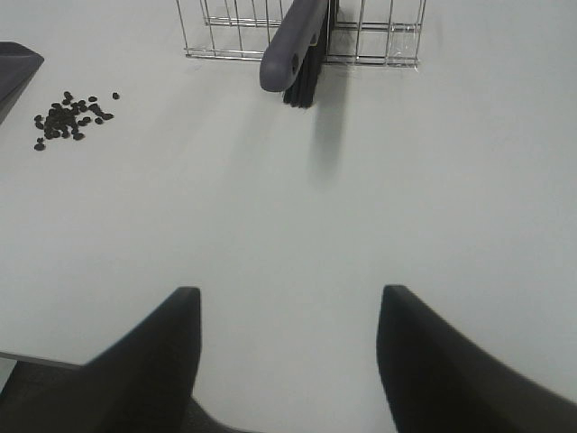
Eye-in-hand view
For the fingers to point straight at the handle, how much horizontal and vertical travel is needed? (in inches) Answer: right by 1 in, then up by 3 in
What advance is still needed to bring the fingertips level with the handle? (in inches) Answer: 12 in
